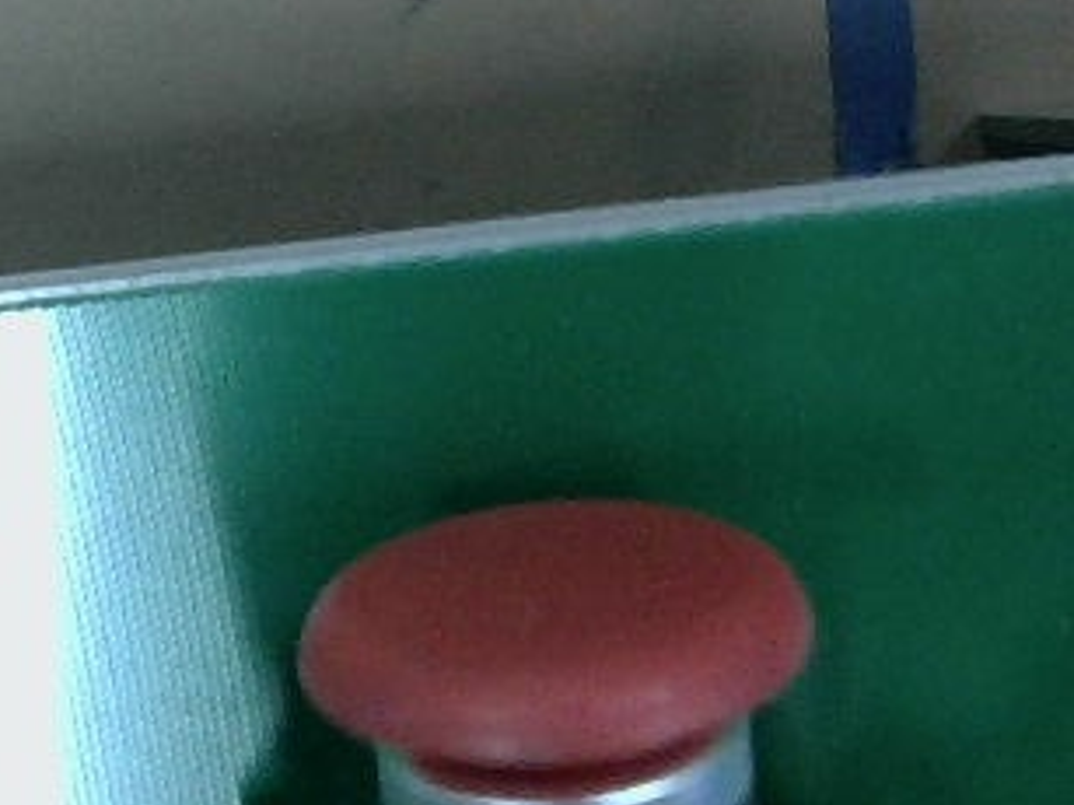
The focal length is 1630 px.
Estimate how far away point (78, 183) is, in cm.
21.8
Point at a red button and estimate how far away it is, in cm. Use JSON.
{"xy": [557, 642], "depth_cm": 12.4}
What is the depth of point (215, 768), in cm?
15.4
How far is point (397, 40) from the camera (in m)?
0.210
